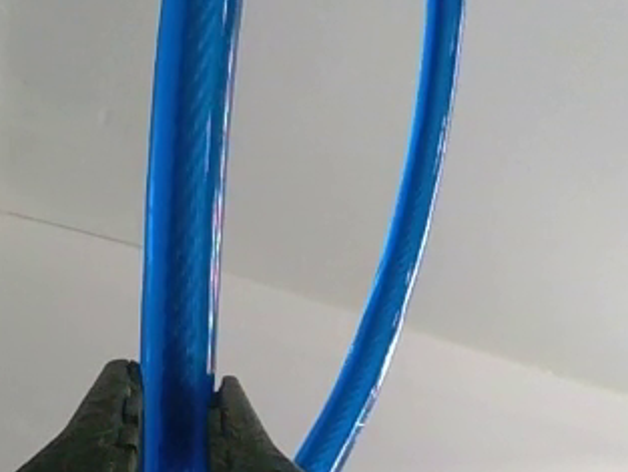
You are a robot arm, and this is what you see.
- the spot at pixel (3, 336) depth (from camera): 0.81 meters
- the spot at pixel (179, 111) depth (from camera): 0.13 meters
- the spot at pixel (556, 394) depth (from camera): 0.95 meters
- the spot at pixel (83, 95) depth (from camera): 0.78 meters
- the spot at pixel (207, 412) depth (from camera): 0.12 meters
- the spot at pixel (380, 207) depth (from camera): 0.84 meters
